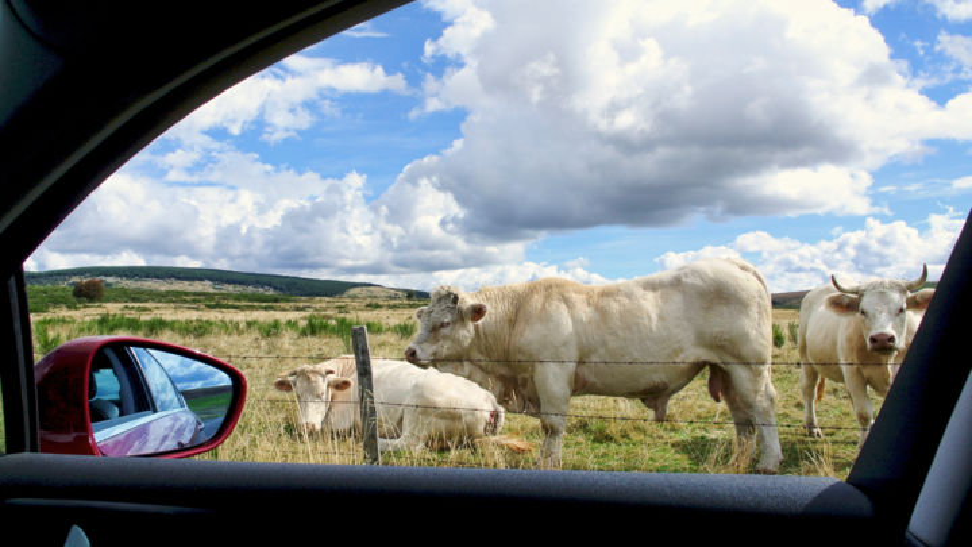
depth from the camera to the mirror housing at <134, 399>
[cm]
98.7 cm.
